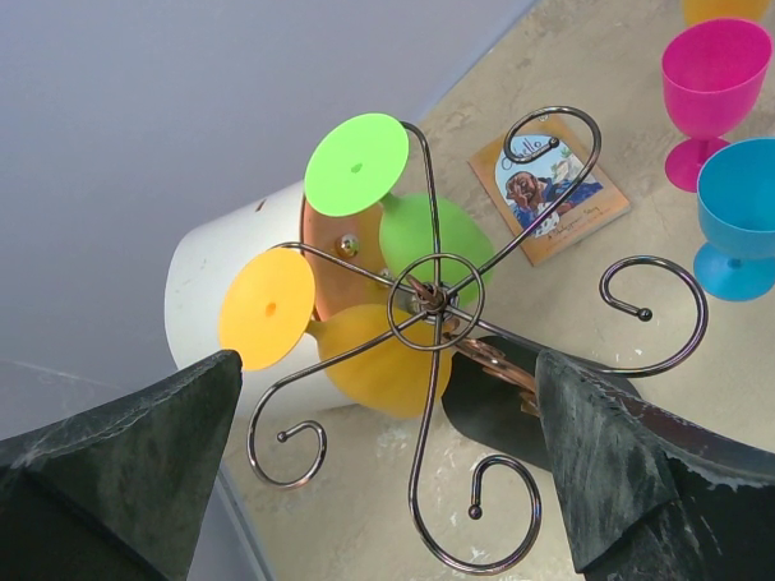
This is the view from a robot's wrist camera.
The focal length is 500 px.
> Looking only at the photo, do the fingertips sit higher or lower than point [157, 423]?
Higher.
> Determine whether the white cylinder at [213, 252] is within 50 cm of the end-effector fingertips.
Yes.
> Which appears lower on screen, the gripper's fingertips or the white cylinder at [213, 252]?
The gripper's fingertips.
